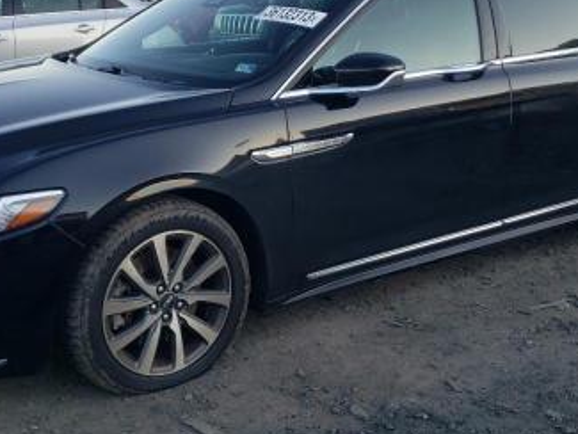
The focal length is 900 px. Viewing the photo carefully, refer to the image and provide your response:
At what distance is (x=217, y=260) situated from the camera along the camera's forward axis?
143 inches

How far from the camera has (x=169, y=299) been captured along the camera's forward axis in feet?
11.7

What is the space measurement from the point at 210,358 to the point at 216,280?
0.33 metres

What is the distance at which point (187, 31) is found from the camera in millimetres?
4435

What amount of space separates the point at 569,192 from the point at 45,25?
212 inches

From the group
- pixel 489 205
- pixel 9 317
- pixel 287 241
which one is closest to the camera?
pixel 9 317

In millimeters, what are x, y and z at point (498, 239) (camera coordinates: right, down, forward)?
(1076, 112, 4672)

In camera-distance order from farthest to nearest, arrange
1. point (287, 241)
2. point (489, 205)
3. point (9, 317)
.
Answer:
point (489, 205)
point (287, 241)
point (9, 317)

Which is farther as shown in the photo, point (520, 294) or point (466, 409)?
point (520, 294)

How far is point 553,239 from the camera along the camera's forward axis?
549 cm

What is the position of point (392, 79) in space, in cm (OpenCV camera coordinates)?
(46, -62, 404)

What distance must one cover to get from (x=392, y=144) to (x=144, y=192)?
124cm

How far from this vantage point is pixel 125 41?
4.62 metres

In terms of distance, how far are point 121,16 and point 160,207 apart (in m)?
5.84

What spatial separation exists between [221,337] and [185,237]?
49 centimetres

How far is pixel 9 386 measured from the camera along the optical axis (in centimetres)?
367

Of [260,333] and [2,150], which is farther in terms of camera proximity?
[260,333]

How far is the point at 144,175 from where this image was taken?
338 cm

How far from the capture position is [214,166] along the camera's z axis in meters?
3.55

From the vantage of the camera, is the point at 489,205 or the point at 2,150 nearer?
the point at 2,150

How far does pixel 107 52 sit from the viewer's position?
4.55m

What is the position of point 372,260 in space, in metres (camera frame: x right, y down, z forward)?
(0.38, 0.20, 4.16)

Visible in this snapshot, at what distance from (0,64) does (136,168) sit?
5.61 ft
